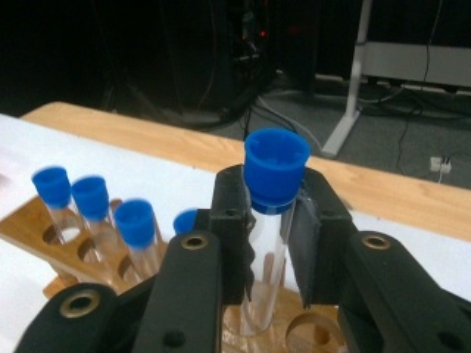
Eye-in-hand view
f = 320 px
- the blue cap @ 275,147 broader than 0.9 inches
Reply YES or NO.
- NO
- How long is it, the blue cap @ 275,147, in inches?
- 0.7 inches
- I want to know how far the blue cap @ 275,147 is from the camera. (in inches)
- 2.8 inches
